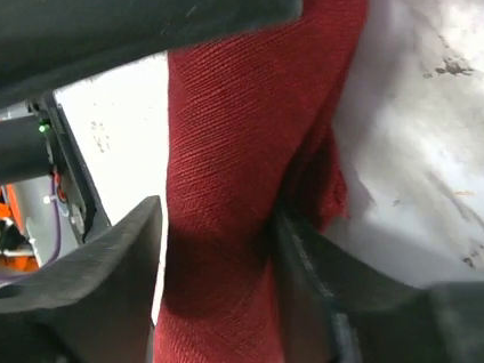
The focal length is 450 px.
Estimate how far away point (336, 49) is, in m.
0.106
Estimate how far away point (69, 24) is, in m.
0.074
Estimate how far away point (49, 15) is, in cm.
7.3
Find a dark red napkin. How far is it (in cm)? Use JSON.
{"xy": [255, 97], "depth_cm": 10.5}
